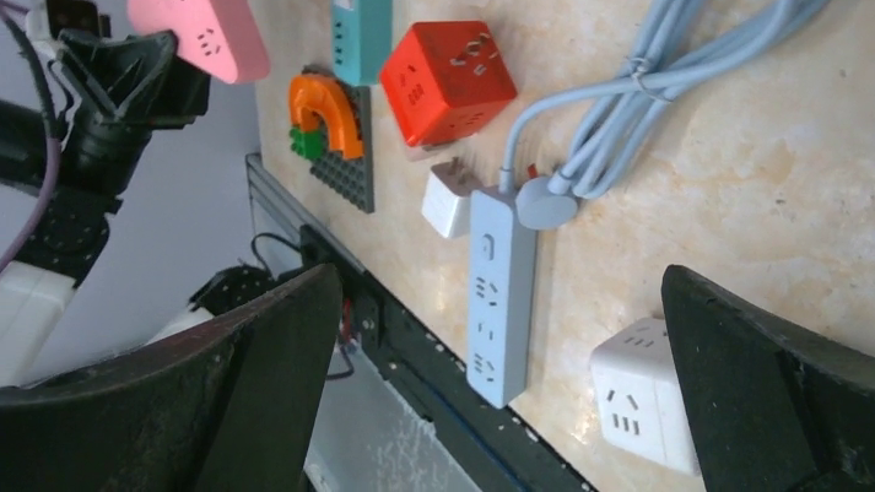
Panning which way, right or left, would bring the white charger at 644,427 through the centre of the view before it exits? Answer: right
If you widened the canvas to add room next to the white charger at 644,427 on the side away from the white two-pin plug at 453,182, which edge would you extend, right or left? Answer: right
Does the light blue power strip at 370,14 miss out on being the less distant of it and the white charger at 644,427 from the lens? Answer: yes
